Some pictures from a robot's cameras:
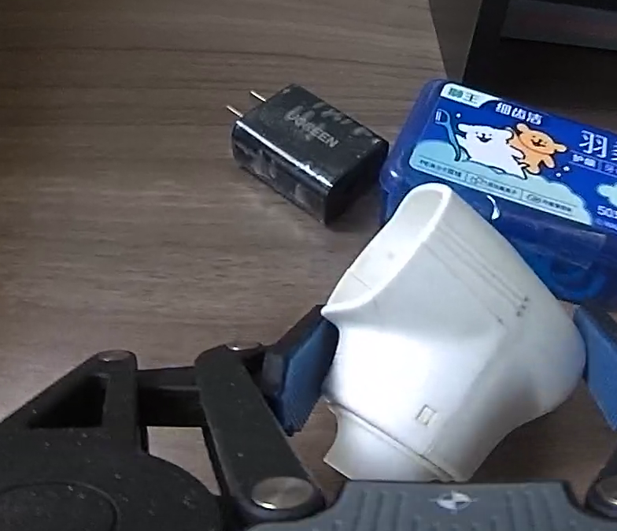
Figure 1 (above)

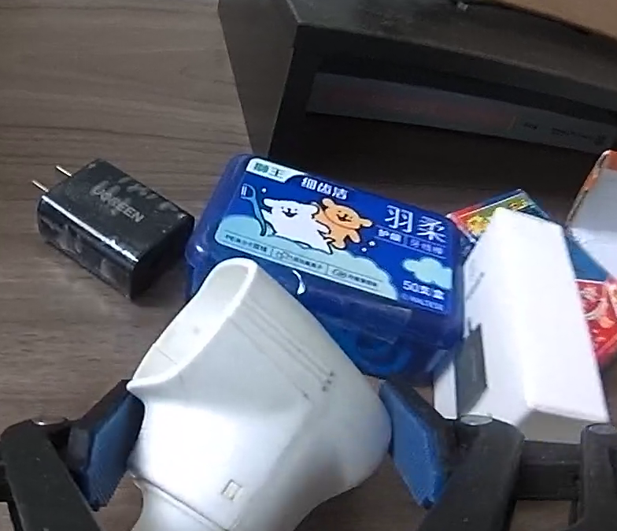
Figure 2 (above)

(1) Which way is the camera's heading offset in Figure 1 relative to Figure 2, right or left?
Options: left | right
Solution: left
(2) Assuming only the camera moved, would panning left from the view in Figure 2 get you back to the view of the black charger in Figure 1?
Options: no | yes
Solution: yes
